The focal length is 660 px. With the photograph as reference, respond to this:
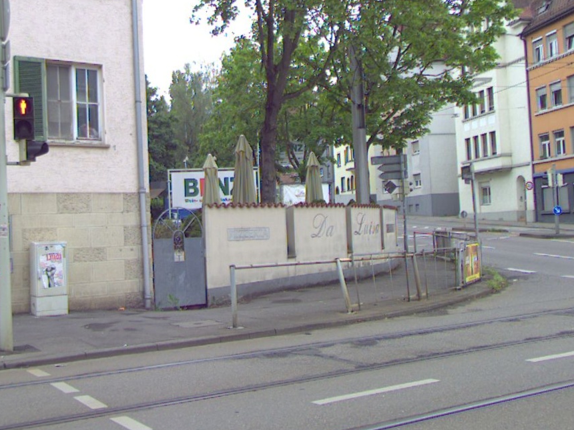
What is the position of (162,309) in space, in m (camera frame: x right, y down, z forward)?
(-2.20, 1.61, 11.41)

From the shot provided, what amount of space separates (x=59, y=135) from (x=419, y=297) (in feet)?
24.2

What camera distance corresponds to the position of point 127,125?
12655mm

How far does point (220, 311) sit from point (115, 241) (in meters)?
2.68

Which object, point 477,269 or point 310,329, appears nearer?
point 310,329

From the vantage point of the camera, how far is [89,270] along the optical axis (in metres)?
12.0

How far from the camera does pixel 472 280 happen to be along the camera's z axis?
16437 millimetres

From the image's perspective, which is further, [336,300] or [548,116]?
[548,116]

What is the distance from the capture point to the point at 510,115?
53.8 m

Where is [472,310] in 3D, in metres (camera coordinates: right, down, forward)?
(2.97, 1.51, 11.68)

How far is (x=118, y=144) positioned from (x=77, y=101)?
1174 millimetres

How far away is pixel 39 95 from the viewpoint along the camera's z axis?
37.4ft

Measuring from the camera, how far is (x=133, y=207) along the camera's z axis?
12.7 meters

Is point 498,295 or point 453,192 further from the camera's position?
point 453,192

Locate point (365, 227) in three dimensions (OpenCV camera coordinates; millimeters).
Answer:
(2075, 321, 19177)

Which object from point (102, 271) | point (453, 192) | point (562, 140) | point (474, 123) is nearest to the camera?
point (102, 271)

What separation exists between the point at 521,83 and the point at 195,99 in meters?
29.8

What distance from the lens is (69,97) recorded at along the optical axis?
39.2 feet

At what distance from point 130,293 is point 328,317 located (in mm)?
4111

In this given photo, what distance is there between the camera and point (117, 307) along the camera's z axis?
39.9 ft

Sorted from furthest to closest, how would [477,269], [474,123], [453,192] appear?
[453,192] → [474,123] → [477,269]

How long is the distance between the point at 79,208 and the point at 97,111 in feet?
6.21

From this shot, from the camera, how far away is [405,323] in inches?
404
